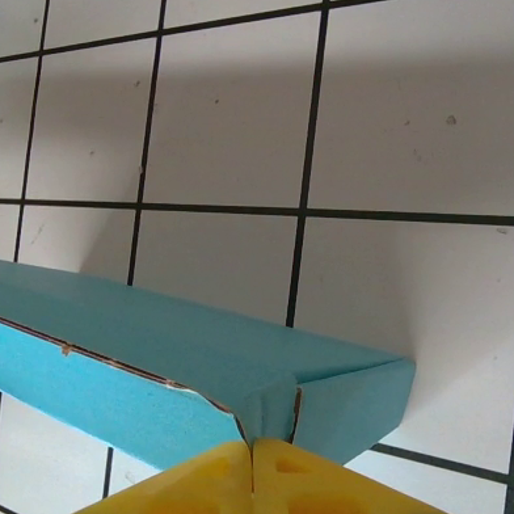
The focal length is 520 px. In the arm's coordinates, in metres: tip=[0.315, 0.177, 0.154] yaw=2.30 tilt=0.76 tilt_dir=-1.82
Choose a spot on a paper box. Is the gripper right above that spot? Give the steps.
Paper box: pixel (168, 378)
Where the gripper would land: (370, 417)
Gap right in the image ≈ -0.014 m
Gap up in the image ≈ 0.017 m
Image right, in the arm's axes = (cos(yaw), sin(yaw)) = (cos(2.30), sin(2.30)) = (-0.666, 0.746)
Image up, in the arm's axes = (-sin(yaw), cos(yaw)) = (-0.746, -0.666)
Move = gap right × image right + gap up × image up = -0.014 × (-0.666, 0.746) + 0.017 × (-0.746, -0.666) = (-0.003, -0.022) m
Target = tip + move = (0.315, 0.177) + (-0.003, -0.022) = (0.312, 0.155) m
Distance to move = √((-0.003)² + (-0.022)²) = 0.022 m
Lined up (within 0.02 m)? 0.022 ≥ 0.02, so no
